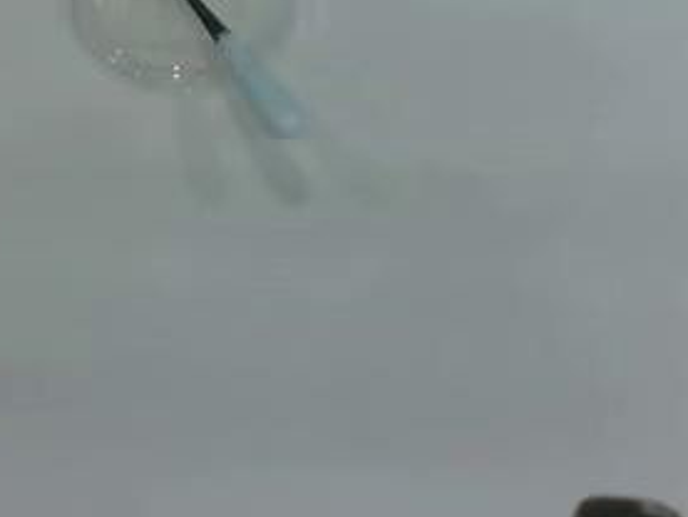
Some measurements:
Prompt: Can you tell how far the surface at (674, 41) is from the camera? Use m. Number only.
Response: 0.587

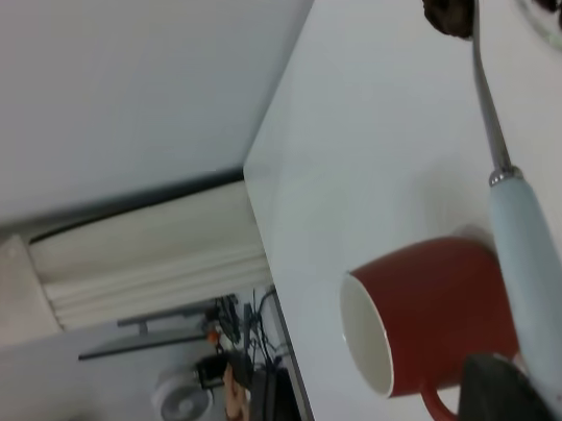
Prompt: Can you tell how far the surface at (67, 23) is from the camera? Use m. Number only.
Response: 0.511

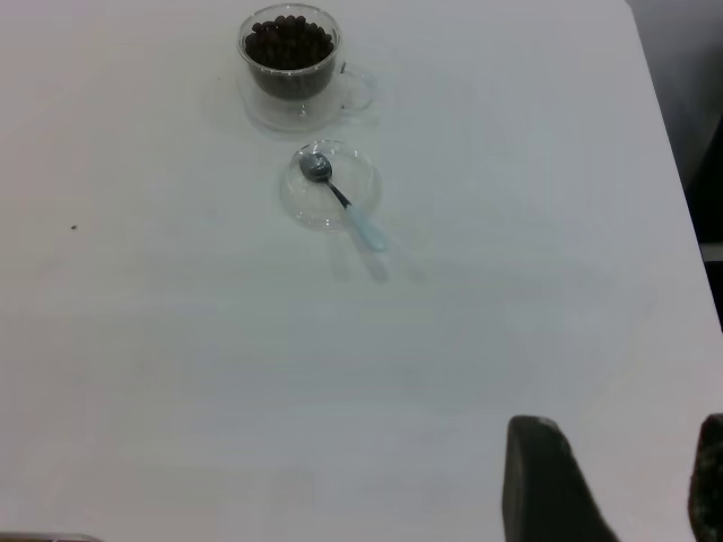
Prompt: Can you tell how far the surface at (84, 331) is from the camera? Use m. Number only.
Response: 0.515

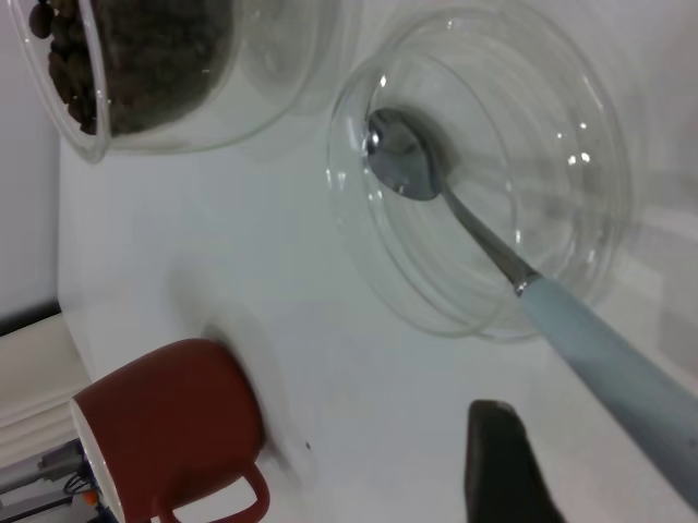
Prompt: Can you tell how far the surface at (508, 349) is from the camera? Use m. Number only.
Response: 0.197

